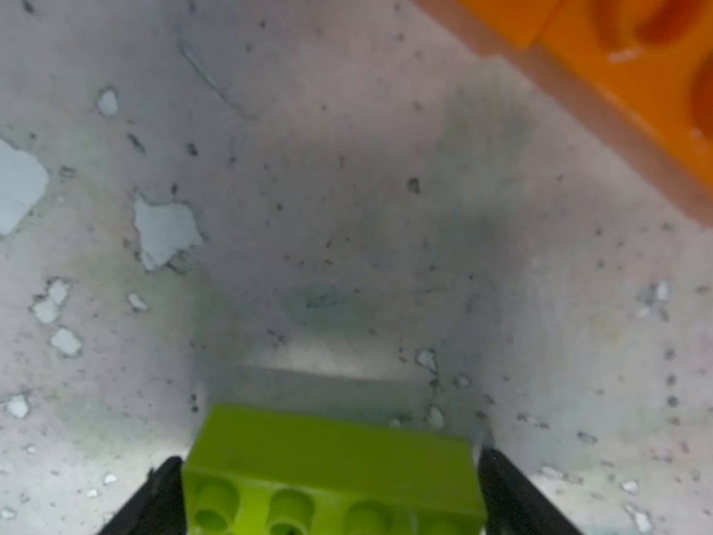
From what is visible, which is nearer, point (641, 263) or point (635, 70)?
point (635, 70)

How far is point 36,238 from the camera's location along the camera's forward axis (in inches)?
3.18

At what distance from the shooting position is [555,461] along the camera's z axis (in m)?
0.098

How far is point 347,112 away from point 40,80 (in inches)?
2.38

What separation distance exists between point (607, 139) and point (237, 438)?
9.2 centimetres

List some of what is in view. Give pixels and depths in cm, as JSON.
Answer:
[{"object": "desk", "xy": [306, 193], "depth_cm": 7.4}, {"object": "lime brick", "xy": [335, 487], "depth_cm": 8.0}]

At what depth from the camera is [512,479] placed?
0.286 ft

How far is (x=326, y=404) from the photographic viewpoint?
0.095 meters

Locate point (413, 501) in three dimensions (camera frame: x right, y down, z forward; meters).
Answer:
(0.011, 0.044, 0.081)

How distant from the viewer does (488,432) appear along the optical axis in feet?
0.313

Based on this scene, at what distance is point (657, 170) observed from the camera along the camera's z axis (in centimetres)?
7.0

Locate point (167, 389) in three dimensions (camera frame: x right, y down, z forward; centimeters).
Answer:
(-4.9, 2.9, 9.5)

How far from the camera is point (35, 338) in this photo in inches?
3.60

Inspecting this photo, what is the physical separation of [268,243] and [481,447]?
69 millimetres

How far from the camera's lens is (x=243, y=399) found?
0.096 meters

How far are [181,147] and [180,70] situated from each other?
0.013 meters

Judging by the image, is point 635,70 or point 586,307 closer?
point 635,70
